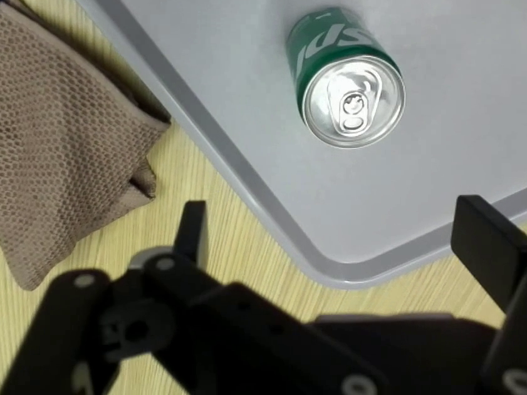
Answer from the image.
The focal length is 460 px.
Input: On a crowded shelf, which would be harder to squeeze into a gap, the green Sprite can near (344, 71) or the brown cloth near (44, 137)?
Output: The brown cloth.
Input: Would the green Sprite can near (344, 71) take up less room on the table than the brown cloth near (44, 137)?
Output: Yes.
